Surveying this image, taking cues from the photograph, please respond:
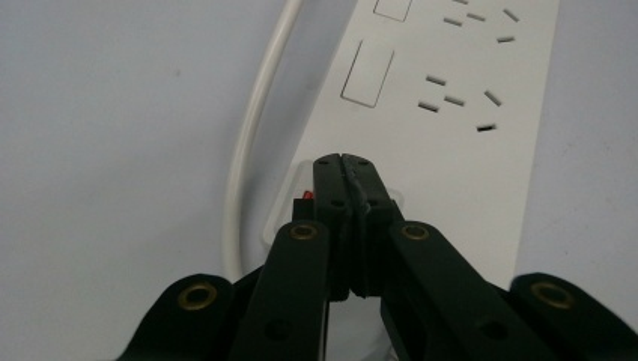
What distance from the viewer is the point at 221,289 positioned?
5.9 centimetres

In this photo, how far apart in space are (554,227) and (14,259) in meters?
0.219

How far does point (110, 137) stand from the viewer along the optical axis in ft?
0.475

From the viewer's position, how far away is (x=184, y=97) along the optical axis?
0.499 feet

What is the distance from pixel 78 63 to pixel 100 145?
4.6cm

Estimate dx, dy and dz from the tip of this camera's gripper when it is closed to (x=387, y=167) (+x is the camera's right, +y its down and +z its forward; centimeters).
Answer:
(1.5, -0.7, 0.5)

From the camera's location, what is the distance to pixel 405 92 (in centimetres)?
12.7

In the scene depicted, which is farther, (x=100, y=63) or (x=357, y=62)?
(x=100, y=63)

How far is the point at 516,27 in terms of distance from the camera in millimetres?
137

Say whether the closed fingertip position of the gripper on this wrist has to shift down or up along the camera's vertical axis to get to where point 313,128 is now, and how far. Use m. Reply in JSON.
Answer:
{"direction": "up", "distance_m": 0.021}

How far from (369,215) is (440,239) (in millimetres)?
16

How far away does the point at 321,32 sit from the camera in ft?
0.542

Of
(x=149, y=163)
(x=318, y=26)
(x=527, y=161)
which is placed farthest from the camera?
(x=318, y=26)

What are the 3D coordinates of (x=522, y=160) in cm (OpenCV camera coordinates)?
(7.5, -0.8, 11.9)

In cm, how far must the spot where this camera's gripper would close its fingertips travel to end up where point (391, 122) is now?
3.1

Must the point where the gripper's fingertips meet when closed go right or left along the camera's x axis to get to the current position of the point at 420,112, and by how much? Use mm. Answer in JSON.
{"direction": "right", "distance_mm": 29}

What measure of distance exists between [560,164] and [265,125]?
5.22 inches

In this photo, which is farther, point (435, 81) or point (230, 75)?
point (230, 75)

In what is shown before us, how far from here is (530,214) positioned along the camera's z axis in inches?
5.36

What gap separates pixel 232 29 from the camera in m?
0.164

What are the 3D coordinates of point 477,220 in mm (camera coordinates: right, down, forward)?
(55, 14, 113)

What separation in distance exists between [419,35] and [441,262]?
4.13 inches

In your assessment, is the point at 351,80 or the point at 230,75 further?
the point at 230,75

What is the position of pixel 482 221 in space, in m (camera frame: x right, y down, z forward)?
(0.056, 0.014, 0.112)

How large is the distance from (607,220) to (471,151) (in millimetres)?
73

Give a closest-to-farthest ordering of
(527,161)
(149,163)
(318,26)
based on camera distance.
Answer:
(527,161) < (149,163) < (318,26)

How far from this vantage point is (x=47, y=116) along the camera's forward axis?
14.7 centimetres
